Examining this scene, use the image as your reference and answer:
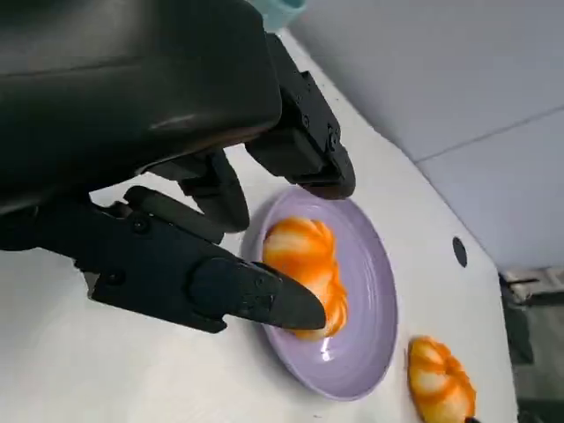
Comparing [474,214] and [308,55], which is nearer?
[308,55]

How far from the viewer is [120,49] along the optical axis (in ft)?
0.201

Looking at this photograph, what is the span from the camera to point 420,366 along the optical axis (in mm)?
398

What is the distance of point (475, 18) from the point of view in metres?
0.404

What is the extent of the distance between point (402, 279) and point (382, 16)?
13.32 inches

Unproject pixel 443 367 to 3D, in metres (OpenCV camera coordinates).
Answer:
(0.183, 0.182, 0.402)

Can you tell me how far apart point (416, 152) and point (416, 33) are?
19.7 cm

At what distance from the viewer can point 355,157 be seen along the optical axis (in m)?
0.471

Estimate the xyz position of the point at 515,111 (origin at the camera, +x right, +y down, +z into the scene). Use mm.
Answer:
(317, -141, 476)

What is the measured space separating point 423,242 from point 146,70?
0.531 m

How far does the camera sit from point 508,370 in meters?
0.611

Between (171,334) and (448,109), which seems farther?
(448,109)

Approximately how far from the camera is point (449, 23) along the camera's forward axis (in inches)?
16.33

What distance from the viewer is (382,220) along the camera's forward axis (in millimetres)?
469

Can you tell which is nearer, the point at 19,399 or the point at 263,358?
the point at 19,399

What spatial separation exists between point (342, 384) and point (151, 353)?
0.172 meters

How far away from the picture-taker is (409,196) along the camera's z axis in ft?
1.803
